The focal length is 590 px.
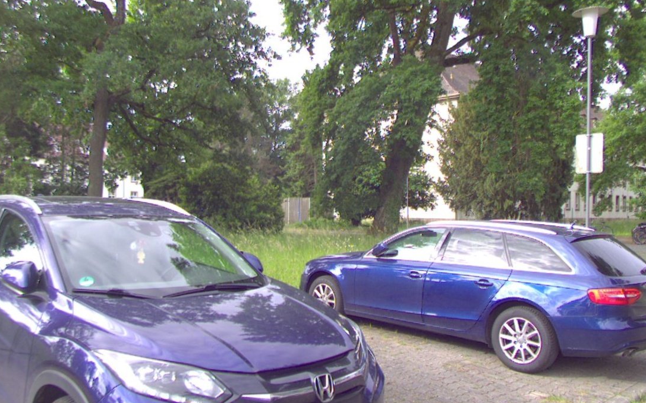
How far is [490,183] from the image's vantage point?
40.8m

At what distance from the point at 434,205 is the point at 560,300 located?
4386 centimetres

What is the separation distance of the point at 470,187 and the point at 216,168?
2145 cm

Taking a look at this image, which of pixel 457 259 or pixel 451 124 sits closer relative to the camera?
pixel 457 259

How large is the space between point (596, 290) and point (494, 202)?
125 ft

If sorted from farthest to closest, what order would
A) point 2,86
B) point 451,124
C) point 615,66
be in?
point 451,124 → point 615,66 → point 2,86

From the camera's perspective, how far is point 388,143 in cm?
2268

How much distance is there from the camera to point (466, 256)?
677 cm

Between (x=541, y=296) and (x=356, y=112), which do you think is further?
(x=356, y=112)

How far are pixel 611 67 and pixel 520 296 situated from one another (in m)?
27.7

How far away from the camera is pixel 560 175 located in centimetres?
4173

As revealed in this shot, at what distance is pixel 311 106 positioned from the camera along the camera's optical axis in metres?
32.3

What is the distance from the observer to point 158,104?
86.0ft

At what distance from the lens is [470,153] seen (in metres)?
41.9

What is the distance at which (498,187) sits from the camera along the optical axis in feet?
134

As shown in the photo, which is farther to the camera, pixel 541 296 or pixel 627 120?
pixel 627 120

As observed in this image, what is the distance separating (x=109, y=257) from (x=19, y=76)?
17.4 meters

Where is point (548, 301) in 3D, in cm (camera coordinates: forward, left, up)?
(583, -216, -93)

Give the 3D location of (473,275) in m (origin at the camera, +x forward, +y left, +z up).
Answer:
(6.38, -1.59, -0.76)

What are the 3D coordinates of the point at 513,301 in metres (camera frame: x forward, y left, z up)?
(6.39, -2.00, -1.02)

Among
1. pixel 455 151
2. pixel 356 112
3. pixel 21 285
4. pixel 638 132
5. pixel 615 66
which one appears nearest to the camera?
pixel 21 285

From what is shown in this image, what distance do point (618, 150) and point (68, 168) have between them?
146 feet

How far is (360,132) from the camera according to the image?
74.3ft
